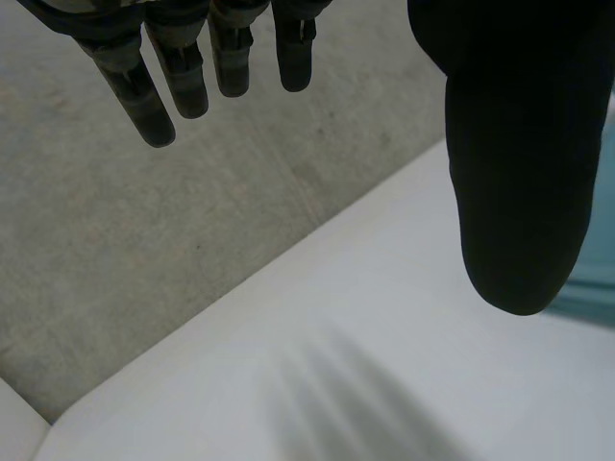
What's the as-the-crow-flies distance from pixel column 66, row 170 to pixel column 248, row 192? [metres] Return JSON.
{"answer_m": 0.289}
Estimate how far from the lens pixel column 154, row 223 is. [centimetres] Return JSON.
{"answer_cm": 63.8}
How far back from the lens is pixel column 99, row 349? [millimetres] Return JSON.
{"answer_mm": 633}
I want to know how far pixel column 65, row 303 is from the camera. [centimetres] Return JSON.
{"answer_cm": 60.9}
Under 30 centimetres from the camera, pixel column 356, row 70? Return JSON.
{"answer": false}
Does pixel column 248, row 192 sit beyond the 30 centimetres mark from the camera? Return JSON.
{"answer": true}
